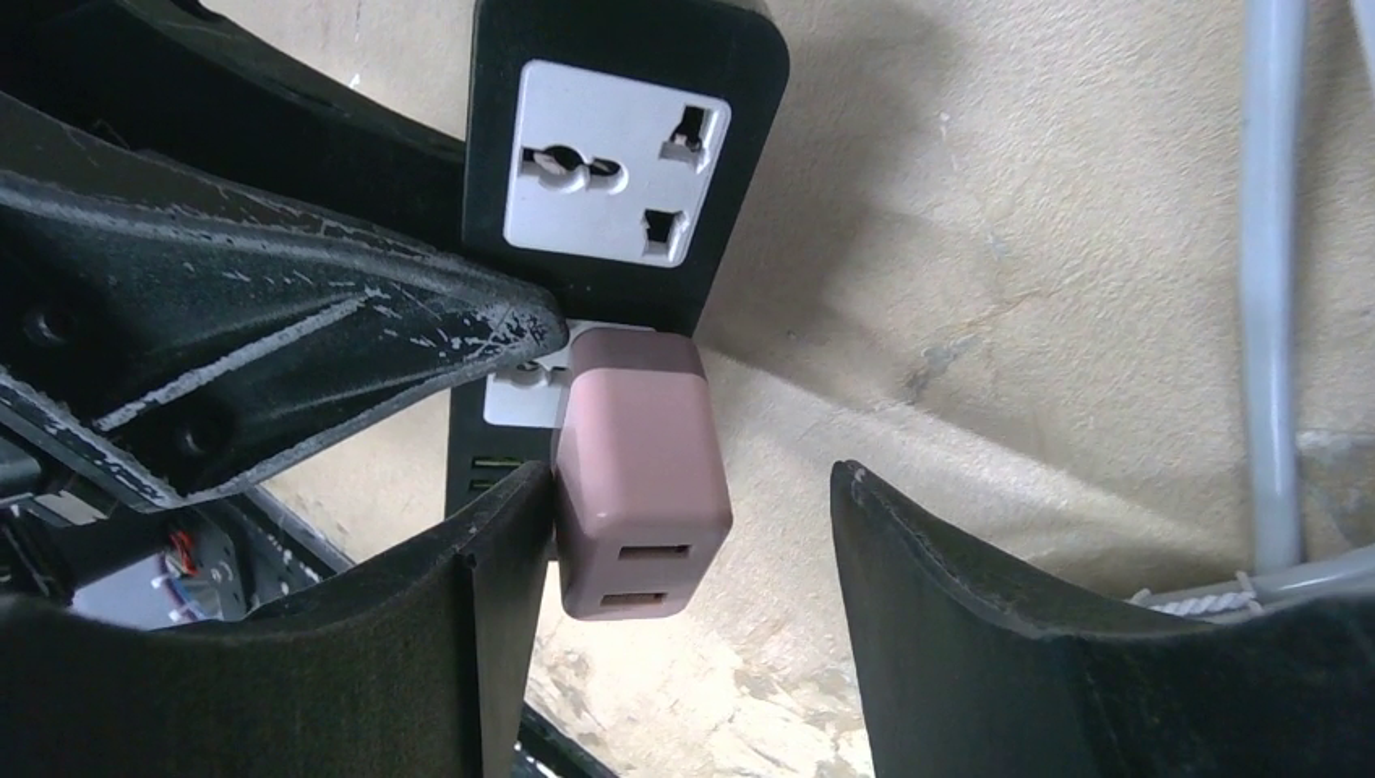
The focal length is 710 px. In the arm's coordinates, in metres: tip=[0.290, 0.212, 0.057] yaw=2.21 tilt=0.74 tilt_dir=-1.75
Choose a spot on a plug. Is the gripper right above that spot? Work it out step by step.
Plug: at (642, 534)
Where the gripper would land: (693, 472)
Gap right in the image: about 0.010 m, after correcting for the viewing angle (in raw pixels, the point is left of the landing spot)
Gap up in the image: about 0.005 m, after correcting for the viewing angle (in raw pixels, the point is below the landing spot)
Image right, in the arm's axes = (cos(yaw), sin(yaw)) = (cos(2.21), sin(2.21)) = (-0.597, 0.803)
Image up, in the arm's axes = (-sin(yaw), cos(yaw)) = (-0.803, -0.597)
Move = gap right * image right + gap up * image up = 0.010 * (-0.597, 0.803) + 0.005 * (-0.803, -0.597) = (-0.010, 0.005) m
New position = tip + move = (0.290, 0.212) + (-0.010, 0.005) = (0.280, 0.217) m
Length of the move = sqrt((-0.010)^2 + 0.005^2) = 0.011 m
Lined up (within 0.02 m)? 0.011 < 0.02, so yes
